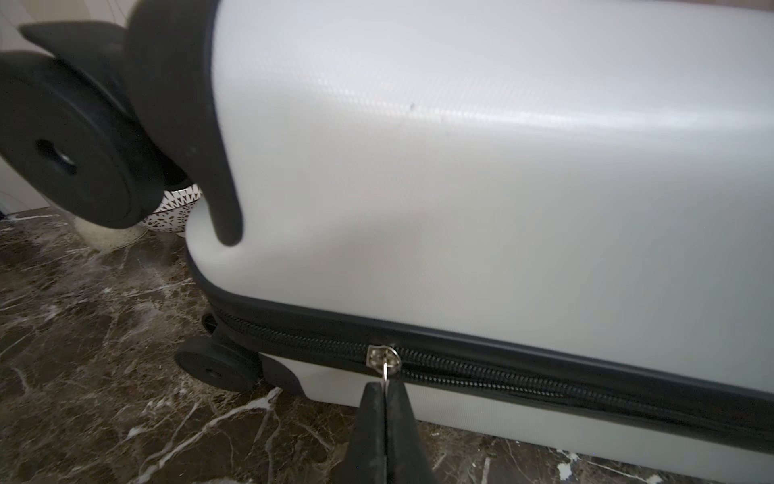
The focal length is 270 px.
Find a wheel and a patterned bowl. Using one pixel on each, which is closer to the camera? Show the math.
Wheel: pixel (216, 364), depth: about 17.4 cm
Patterned bowl: pixel (167, 219), depth: about 28.9 cm
Comparison: 17.4 < 28.9
Answer: wheel
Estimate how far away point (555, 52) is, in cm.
6.0
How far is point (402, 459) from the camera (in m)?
0.06
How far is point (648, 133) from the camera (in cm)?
5.6
